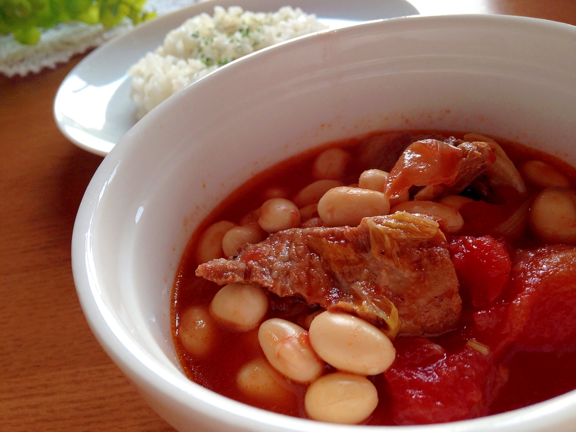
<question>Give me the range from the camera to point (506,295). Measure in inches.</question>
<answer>5.1 inches.</answer>
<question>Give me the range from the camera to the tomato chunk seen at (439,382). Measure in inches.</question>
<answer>4.8 inches.</answer>
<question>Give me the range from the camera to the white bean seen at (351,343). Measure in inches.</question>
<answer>4.8 inches.</answer>
